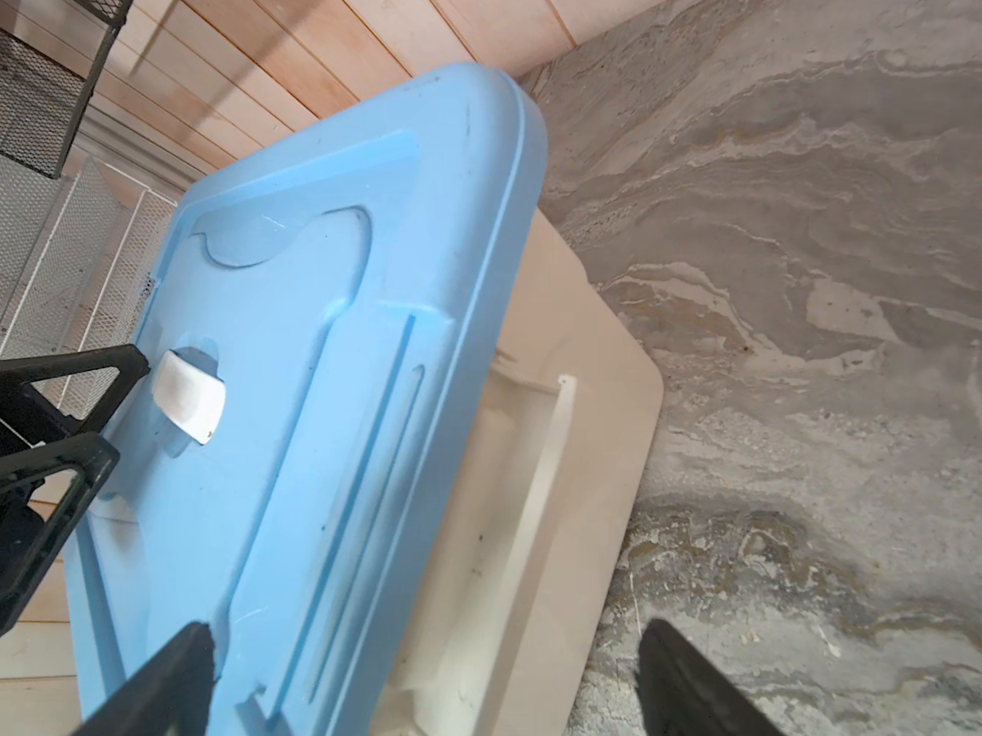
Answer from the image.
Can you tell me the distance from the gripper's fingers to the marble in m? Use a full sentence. The gap between the jaw tips and the marble is about 0.254m.
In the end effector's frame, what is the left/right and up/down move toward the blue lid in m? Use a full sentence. To line the gripper up with the blue lid, it should move 0.024m left and 0.048m up.
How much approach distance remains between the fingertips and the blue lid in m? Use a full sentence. The approach depth from the fingertips to the blue lid is about 0.094m.
